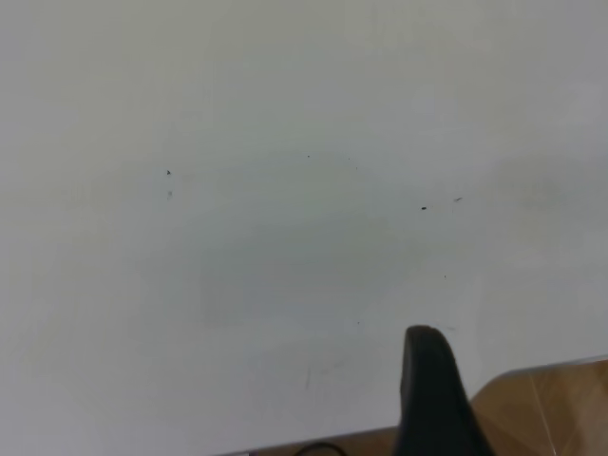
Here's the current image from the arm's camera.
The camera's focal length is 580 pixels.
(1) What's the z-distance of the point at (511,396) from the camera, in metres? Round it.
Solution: 0.41 metres
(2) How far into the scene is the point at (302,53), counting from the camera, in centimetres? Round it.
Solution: 52 centimetres
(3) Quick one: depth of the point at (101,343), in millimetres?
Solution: 431 millimetres
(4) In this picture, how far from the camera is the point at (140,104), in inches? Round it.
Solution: 20 inches
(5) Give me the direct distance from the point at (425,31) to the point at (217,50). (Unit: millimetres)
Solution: 188 millimetres
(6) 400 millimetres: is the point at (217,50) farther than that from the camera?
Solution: yes
